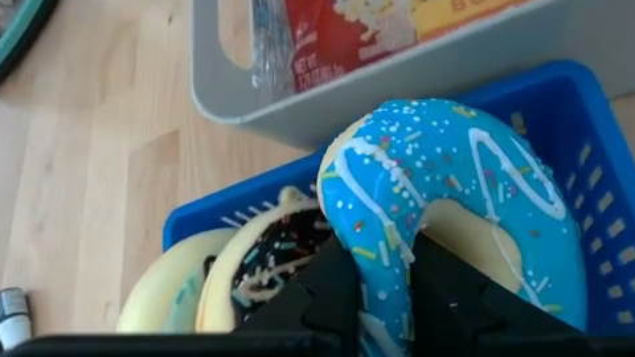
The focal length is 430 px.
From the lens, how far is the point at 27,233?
0.340 m

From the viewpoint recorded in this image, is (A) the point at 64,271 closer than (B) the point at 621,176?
No

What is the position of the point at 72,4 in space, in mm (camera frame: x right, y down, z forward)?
(-231, -164, 405)

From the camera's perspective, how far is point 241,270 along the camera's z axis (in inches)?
4.66

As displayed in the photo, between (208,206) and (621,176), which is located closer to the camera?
(621,176)

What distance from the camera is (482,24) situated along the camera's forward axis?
0.314 ft

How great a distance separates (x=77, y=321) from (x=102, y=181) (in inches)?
3.65

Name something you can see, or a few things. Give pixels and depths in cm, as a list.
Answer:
- blue basket (609, 175): 9.9 cm
- blue-iced sprinkled doughnut (437, 181): 9.2 cm
- chocolate doughnut (271, 255): 12.1 cm
- grey bin (306, 110): 12.3 cm

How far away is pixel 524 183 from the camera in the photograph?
3.77 inches

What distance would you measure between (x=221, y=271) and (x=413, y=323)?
2.35 inches

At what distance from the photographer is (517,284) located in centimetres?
9.4

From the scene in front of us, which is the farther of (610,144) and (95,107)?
(95,107)

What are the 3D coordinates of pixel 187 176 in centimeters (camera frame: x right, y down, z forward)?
(-7.8, -0.1, 26.0)

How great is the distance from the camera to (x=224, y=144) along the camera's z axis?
0.822 ft

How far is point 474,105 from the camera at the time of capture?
119 millimetres

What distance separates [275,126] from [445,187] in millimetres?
58

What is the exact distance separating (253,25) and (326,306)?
14.8 cm

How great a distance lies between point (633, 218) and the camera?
92mm
